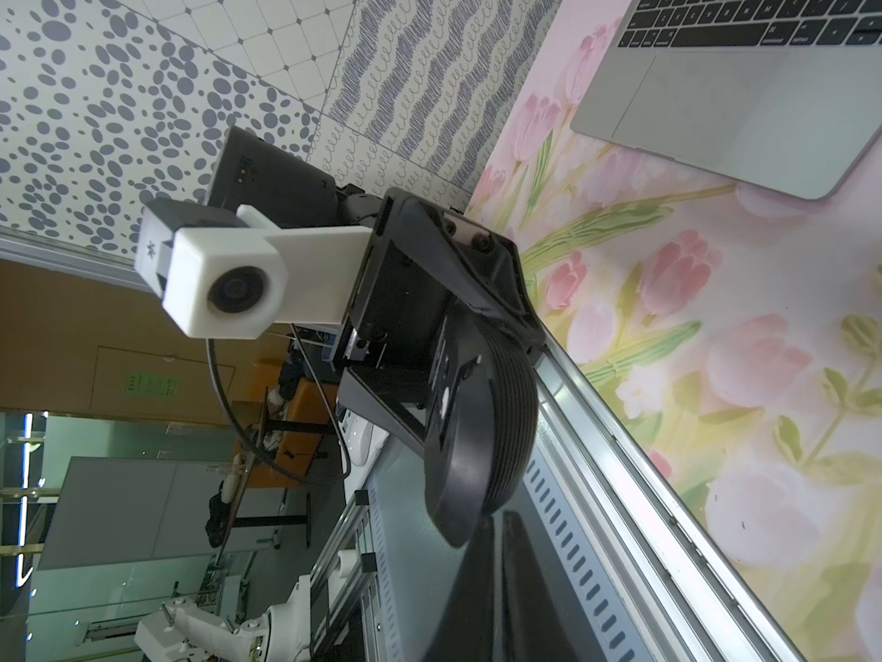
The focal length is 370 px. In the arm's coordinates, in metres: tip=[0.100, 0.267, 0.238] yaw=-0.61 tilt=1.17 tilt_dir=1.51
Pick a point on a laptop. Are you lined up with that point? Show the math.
Laptop: pixel (758, 90)
Spot straight below the gripper: (792, 521)
Error right in the image: about 0.064 m (measured parallel to the ground, though from here the point appears left of the landing spot)
Error up in the image: about 0.284 m
Image right, in the arm's axes = (cos(yaw), sin(yaw)) = (cos(-0.61), sin(-0.61)) = (0.820, -0.573)
Image up, in the arm's axes = (-sin(yaw), cos(yaw)) = (0.573, 0.820)
Move = error right * image right + error up * image up = 0.064 * (0.820, -0.573) + 0.284 * (0.573, 0.820) = (0.215, 0.196) m
Goal = tip + move = (0.100, 0.267) + (0.215, 0.196) = (0.315, 0.463) m
Distance to move = sqrt(0.215^2 + 0.196^2) = 0.291 m
Lined up (within 0.02 m)? 0.291 >= 0.02, so no
